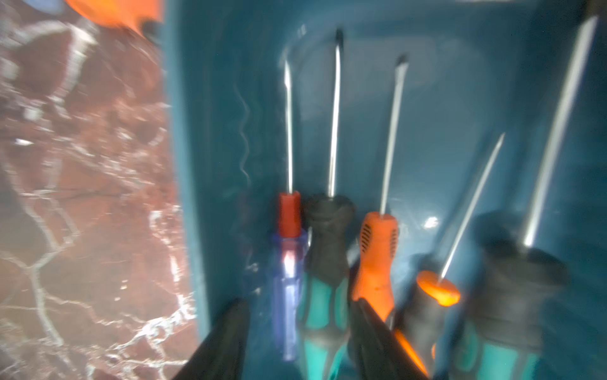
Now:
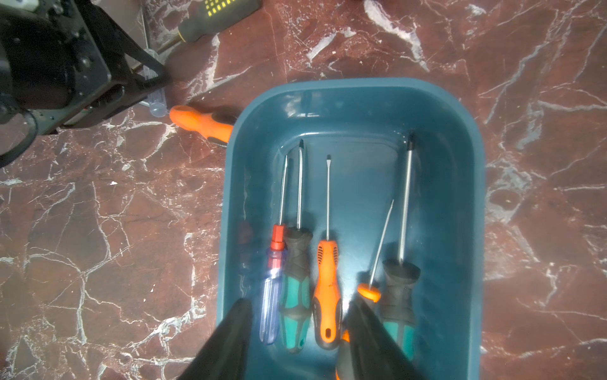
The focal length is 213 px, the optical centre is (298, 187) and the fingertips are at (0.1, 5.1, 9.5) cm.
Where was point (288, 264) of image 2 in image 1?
[311, 258]
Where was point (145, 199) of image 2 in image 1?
[78, 164]
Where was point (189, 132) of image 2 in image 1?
[114, 35]
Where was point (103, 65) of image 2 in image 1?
out of view
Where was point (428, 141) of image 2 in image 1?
out of view
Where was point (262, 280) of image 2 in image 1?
[272, 279]
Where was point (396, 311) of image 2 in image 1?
[514, 330]
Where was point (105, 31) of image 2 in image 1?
out of view
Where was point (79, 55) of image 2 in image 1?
out of view
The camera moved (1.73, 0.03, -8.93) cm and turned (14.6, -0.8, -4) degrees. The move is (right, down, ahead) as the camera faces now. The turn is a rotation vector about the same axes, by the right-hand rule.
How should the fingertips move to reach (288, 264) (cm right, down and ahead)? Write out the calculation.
Match in image 1: (311, 258)
Lens distortion: small
With the camera's turn undone = (311, 258) rotated by (-14.6, 0.8, 4) degrees = (308, 327)
Shift in y = 327 - 264 = 63 px
Pixels from centre = 327 - 187 = 140 px
Depth = (focal length * move down - pixels from centre * move ahead) / shift = (213 * 0.03 - 140 * (-8.93)) / 63 = (6.39 - (-1250.2)) / 63 = 1256.59 / 63 = 19.9 cm
Right of the camera ~ -1.0 cm
Down from the camera ~ 6.8 cm
From the fingertips = (right, down, depth) - fingertips = (-1.0, 6.8, 19.9) - (0.1, 5.1, 9.5) = (-1.1, 1.7, 10.4) cm
Between the fingers? no
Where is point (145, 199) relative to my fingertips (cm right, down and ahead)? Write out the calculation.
Match in image 1: (78, 164)
Lens distortion: small
With the camera's turn undone = (78, 164) rotated by (-14.6, 0.8, 4) degrees = (85, 203)
Shift in x = 85 - 145 = -60 px
Pixels from centre = 85 - 298 = -213 px
Depth = (focal length * move right - pixels from centre * move ahead) / shift = (213 * 1.73 - (-213) * (-8.93)) / (-60) = (368.49 - 1902.09) / (-60) = -1533.6 / (-60) = 25.6 cm
Right of the camera = (x - centre x) * depth / focal length = (145 - 298) * 25.6 / 213 = -18.4 cm
Down from the camera = (y - centre y) * depth / focal length = (199 - 187) * 25.6 / 213 = 1.4 cm
From the fingertips = (right, down, depth) - fingertips = (-18.4, 1.4, 25.6) - (0.1, 5.1, 9.5) = (-18.5, -3.7, 16.1) cm
Between the fingers? no
